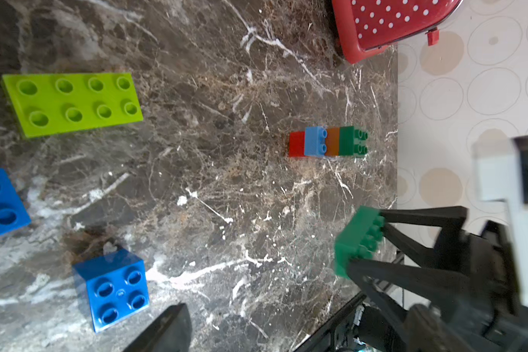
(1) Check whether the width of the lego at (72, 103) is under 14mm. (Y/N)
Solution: N.
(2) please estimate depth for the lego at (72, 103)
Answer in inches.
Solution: ~6.2in.
